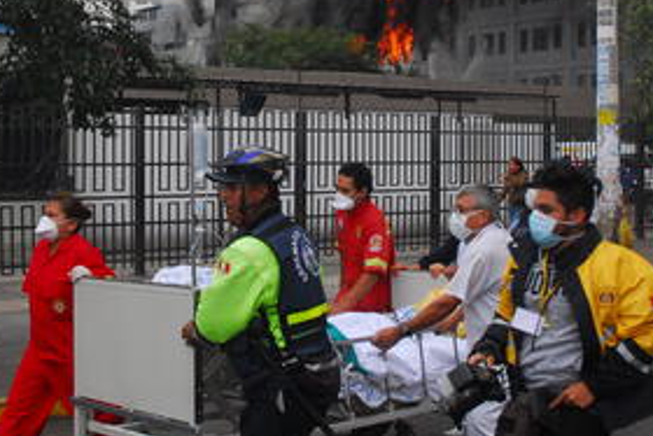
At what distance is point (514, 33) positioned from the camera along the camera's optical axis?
238ft

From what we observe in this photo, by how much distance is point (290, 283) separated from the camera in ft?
14.5

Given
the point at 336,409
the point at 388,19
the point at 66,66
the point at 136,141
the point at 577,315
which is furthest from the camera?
the point at 388,19

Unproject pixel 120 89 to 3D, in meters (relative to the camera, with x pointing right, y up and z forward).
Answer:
(-1.55, 0.96, 8.50)

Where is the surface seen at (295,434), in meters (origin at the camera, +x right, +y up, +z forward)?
(-0.12, -0.84, 4.44)

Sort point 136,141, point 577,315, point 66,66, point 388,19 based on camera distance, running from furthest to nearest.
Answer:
point 388,19 → point 136,141 → point 66,66 → point 577,315

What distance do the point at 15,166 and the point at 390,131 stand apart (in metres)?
5.37

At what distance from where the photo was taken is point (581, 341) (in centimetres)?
389

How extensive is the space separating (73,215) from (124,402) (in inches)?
42.4

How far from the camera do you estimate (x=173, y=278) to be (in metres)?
5.87

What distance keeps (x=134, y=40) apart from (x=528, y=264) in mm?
5152

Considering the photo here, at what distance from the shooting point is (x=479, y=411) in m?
5.45

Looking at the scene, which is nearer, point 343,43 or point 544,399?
point 544,399

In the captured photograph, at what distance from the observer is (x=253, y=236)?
14.4 feet

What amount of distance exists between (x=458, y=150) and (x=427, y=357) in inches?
449

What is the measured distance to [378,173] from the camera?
16.0 m

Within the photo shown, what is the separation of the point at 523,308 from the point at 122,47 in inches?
203

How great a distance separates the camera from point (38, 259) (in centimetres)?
564

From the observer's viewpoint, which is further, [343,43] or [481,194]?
[343,43]

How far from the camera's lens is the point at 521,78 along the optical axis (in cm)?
7295

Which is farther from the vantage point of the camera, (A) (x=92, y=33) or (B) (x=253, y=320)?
(A) (x=92, y=33)

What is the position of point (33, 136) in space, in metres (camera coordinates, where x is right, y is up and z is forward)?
(-3.41, 0.95, 13.20)

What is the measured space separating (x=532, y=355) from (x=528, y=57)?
7081 centimetres
